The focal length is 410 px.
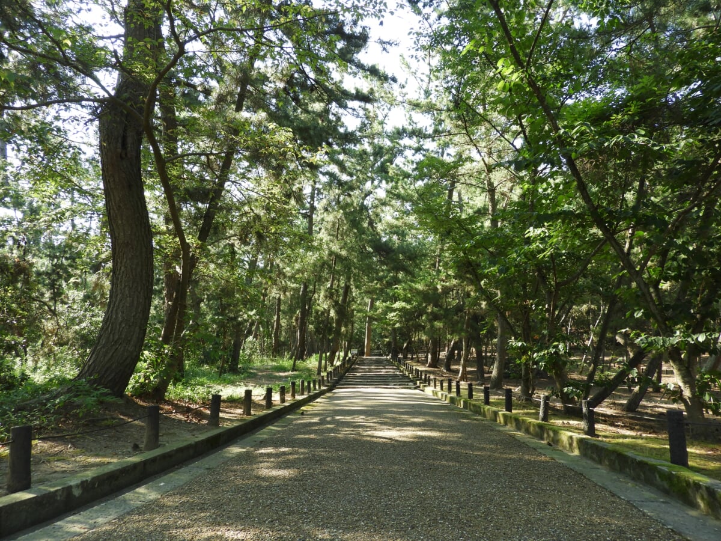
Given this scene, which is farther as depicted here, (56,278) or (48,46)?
(56,278)

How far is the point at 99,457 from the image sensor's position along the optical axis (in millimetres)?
5316

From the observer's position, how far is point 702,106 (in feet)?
16.8

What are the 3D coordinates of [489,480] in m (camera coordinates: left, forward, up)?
(-1.55, 4.95, -2.52)

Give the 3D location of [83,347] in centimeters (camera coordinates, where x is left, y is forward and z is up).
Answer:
(1007, 1500, -281)

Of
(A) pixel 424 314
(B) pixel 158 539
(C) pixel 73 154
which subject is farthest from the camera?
(A) pixel 424 314

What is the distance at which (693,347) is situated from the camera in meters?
5.83

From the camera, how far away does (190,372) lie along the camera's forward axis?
61.4 ft

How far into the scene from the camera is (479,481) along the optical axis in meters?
4.91

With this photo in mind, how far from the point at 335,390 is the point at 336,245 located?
7679mm

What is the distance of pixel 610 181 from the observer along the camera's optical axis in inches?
305

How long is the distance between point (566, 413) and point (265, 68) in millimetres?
13029

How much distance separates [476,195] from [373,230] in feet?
23.6

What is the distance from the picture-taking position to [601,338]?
34.1 feet

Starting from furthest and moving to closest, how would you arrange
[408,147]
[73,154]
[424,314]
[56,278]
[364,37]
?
[424,314] > [408,147] > [56,278] > [364,37] > [73,154]

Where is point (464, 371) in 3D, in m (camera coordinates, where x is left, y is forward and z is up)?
(-5.23, 20.80, -5.11)

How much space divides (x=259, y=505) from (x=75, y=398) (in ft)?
13.5

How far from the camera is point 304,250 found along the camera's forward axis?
1376 cm

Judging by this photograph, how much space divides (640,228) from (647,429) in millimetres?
4994

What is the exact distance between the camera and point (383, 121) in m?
21.6

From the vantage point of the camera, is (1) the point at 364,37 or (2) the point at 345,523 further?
(1) the point at 364,37

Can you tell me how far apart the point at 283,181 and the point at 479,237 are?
5267mm
